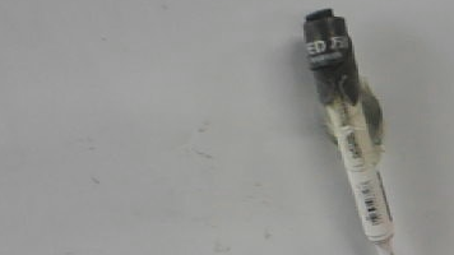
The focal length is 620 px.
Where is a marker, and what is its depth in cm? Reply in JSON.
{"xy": [353, 125], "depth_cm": 28.6}
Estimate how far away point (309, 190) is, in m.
0.320
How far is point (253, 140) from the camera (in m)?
0.313
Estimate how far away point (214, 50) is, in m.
0.300
